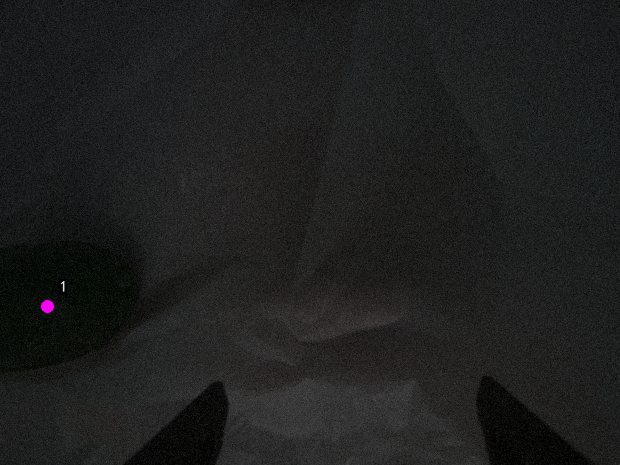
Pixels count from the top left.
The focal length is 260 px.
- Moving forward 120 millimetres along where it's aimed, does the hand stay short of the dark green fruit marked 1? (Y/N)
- N
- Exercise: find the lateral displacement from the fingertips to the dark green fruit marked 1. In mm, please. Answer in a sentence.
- The left/right displacement of the dark green fruit marked 1 relative to the tool tip is 156 millimetres to the left.
